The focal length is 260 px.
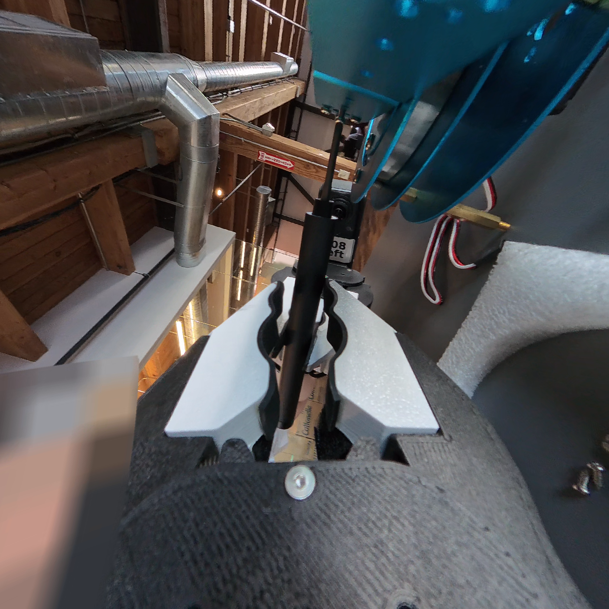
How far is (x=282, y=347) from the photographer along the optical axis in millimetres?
150

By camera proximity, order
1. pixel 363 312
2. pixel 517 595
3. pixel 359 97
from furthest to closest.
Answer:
pixel 363 312 > pixel 359 97 > pixel 517 595

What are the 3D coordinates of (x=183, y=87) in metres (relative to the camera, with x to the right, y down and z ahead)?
(-1.026, -1.838, 2.166)

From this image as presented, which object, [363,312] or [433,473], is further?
[363,312]

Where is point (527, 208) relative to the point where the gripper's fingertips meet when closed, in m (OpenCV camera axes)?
(0.102, -0.030, -0.038)

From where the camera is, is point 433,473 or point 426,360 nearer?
point 433,473

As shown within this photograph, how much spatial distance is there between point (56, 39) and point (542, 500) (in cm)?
221.3

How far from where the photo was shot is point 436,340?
15.1cm

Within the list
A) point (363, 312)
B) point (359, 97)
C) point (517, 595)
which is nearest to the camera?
point (517, 595)

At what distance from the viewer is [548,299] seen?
79 millimetres

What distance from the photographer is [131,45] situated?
2395mm

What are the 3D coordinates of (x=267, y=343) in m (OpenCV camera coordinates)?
(-0.015, 0.016, 0.105)

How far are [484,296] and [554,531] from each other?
0.245ft

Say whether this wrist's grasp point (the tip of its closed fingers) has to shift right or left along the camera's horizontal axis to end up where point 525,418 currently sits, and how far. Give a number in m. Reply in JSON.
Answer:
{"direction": "right", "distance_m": 0.078}

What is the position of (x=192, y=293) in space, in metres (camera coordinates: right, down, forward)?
(-1.364, -0.137, 3.118)

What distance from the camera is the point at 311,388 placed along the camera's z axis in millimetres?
267

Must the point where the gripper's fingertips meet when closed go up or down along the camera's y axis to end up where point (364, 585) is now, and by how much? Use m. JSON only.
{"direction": "down", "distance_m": 0.056}

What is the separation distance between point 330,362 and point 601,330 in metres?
0.133

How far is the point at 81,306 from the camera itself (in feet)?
8.441

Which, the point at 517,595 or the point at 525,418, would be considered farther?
the point at 525,418

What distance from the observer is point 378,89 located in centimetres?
7.0

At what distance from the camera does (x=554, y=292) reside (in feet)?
0.254

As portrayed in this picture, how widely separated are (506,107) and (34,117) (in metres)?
2.037

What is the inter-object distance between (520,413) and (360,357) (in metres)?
0.062

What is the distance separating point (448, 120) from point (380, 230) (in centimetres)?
451.8

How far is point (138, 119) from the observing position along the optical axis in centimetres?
223.6

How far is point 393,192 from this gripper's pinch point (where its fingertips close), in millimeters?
74
